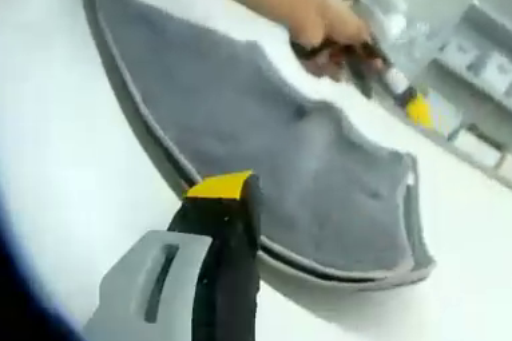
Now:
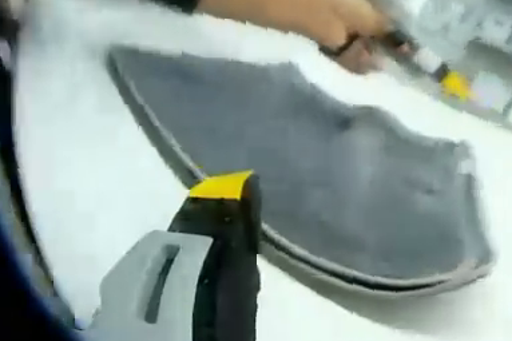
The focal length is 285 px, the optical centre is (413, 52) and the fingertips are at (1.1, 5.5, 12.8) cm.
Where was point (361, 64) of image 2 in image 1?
[330, 69]
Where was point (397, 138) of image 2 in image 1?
[349, 139]
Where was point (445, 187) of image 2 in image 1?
[389, 194]
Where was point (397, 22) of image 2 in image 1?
[375, 37]
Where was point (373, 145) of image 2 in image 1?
[325, 139]
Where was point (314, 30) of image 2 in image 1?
[293, 22]
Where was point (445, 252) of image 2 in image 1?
[384, 252]
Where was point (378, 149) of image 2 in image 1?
[329, 144]
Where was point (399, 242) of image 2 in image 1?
[339, 235]
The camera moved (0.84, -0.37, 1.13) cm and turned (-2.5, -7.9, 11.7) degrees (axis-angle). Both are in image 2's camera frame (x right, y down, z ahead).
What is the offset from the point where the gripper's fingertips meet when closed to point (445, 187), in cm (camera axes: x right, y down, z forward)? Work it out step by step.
Match in image 1: (389, 194)
Lens distortion: too large to triangulate
Estimated depth ≈ 27.4 cm
Right of the camera ≈ 3.4 cm
Down from the camera ≈ 14.3 cm
From the fingertips = (right, down, depth) − fingertips = (3.4, 14.3, 27.4) − (1.1, 5.5, 12.8) = (2.3, 8.8, 14.6) cm
Between the fingers? no
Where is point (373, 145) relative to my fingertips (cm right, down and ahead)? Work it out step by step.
Match in image 1: (325, 139)
Lens distortion: too large to triangulate
Estimated depth ≈ 31.7 cm
Right of the camera ≈ -4.7 cm
Down from the camera ≈ 10.8 cm
From the fingertips = (right, down, depth) − fingertips = (-4.7, 10.8, 31.7) − (1.1, 5.5, 12.8) = (-5.8, 5.3, 18.9) cm
Between the fingers? no
